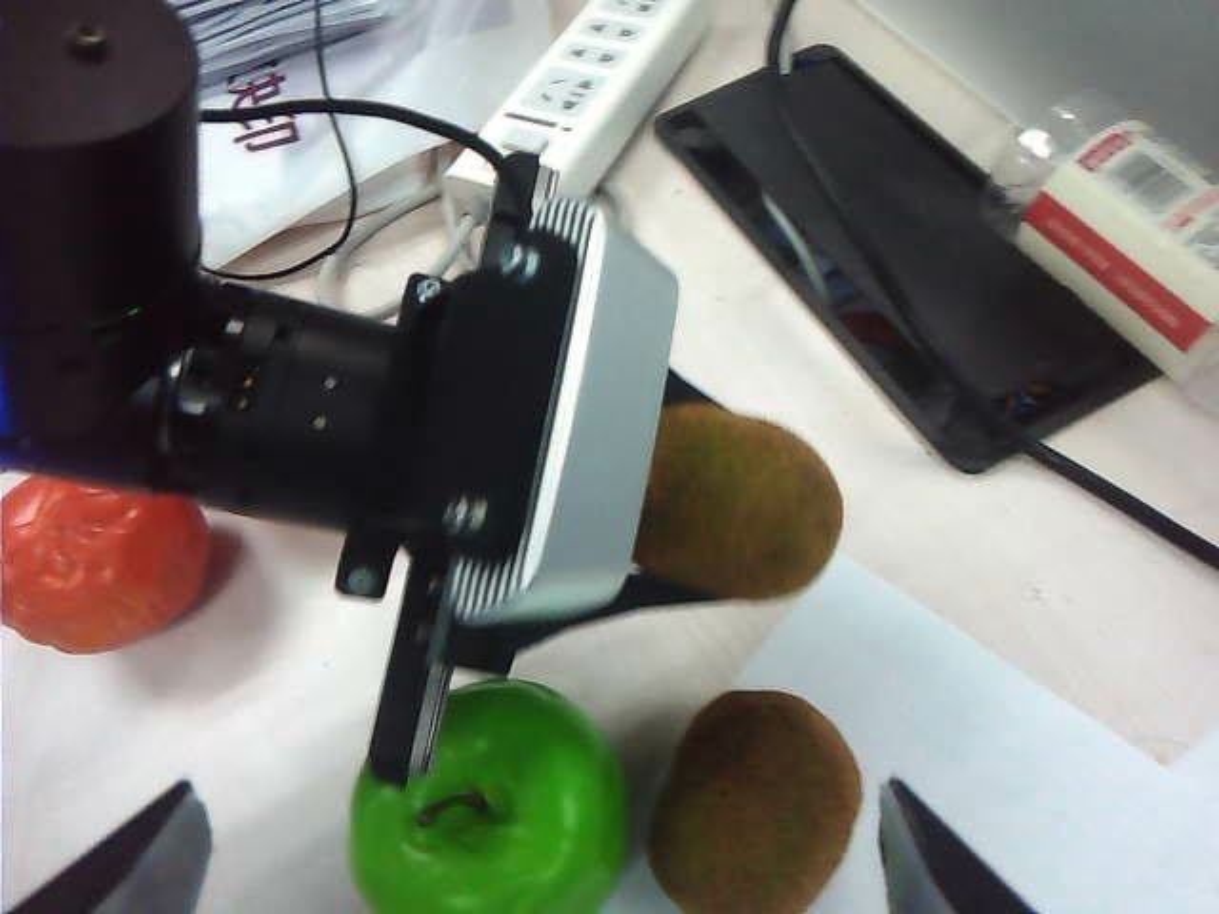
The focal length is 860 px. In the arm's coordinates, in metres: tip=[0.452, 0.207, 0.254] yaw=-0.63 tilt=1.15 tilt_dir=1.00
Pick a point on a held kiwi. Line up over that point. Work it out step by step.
Held kiwi: at (736, 501)
Where the gripper would land: below the image
Gap right in the image ≈ 0.024 m
Gap up in the image ≈ 0.091 m
Image right, in the arm's axes = (cos(yaw), sin(yaw)) = (cos(-0.63), sin(-0.63)) = (0.808, -0.589)
Image up, in the arm's axes = (-sin(yaw), cos(yaw)) = (0.589, 0.808)
Move = gap right × image right + gap up × image up = 0.024 × (0.808, -0.589) + 0.091 × (0.589, 0.808) = (0.073, 0.059) m
New position = tip + move = (0.452, 0.207) + (0.073, 0.059) = (0.525, 0.266) m
Length of the move = √(0.073² + 0.059²) = 0.094 m
Lined up before the move (within 0.02 m)? 0.094 ≥ 0.02, so no
